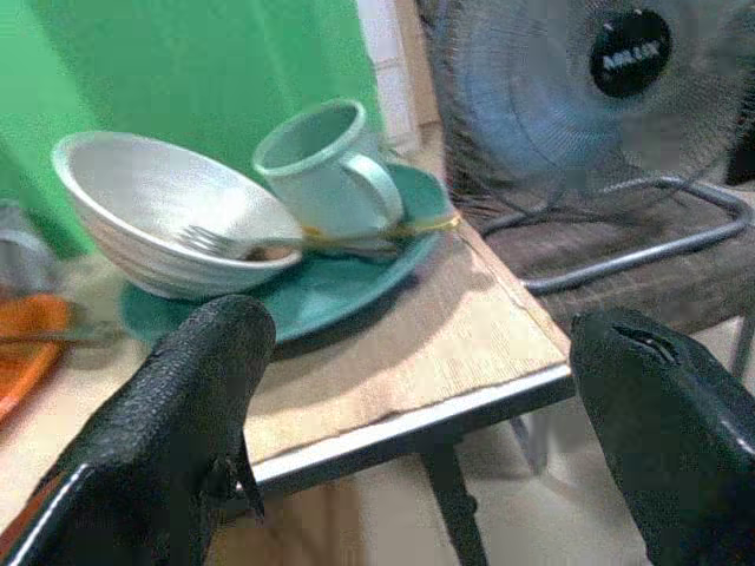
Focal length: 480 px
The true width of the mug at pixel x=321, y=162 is 7.1 cm.
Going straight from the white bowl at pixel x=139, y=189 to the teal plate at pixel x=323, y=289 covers 14.5 cm.
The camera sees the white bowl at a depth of 32.8 cm.
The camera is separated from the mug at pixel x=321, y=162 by 28.6 cm.
